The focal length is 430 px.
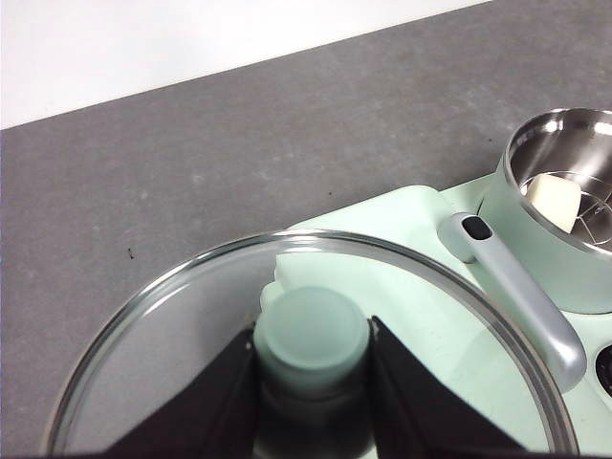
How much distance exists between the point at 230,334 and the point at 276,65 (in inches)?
22.70

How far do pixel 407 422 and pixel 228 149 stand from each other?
52.2cm

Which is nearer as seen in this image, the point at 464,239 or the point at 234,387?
the point at 234,387

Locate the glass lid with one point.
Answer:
(192, 288)

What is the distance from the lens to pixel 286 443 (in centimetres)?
11.0

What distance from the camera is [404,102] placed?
1.990 feet

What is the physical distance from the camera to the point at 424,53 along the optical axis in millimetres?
673

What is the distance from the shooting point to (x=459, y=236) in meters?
0.331

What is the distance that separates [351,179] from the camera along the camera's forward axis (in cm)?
52.6

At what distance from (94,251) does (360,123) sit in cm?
36.0

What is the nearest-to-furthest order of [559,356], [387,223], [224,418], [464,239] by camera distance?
[224,418], [559,356], [464,239], [387,223]

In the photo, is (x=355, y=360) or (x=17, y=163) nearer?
(x=355, y=360)

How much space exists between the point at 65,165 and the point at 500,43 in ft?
2.143

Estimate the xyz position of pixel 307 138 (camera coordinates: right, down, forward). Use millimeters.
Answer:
(-8, -121, 571)

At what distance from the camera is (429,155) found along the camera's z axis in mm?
547

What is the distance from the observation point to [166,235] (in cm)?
48.4

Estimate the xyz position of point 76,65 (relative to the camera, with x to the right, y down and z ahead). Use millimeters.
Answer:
(-307, -214, 568)

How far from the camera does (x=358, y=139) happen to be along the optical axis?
56.6 cm

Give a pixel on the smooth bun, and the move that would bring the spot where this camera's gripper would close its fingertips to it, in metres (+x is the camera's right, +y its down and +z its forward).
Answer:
(554, 201), offset (0.188, -0.052, 0.219)
